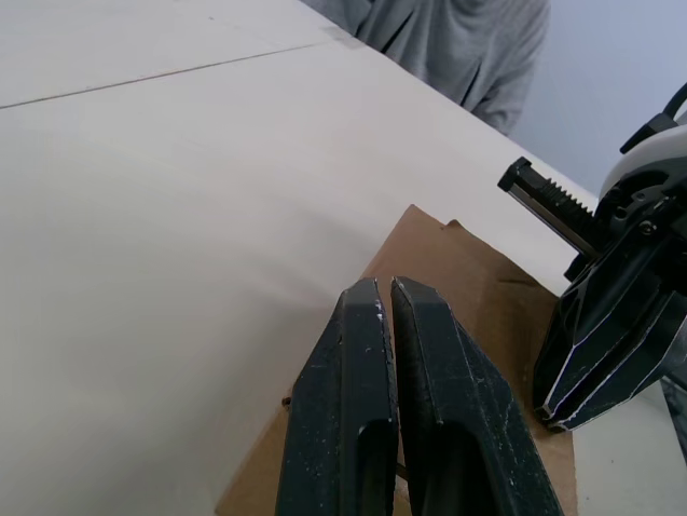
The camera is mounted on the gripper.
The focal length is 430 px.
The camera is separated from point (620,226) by 5.4 inches.
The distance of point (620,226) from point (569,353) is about 2.3 inches.
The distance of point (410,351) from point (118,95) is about 10.0 inches.
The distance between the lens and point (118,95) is 9.8 inches.
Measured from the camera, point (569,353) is 4.1 inches away.
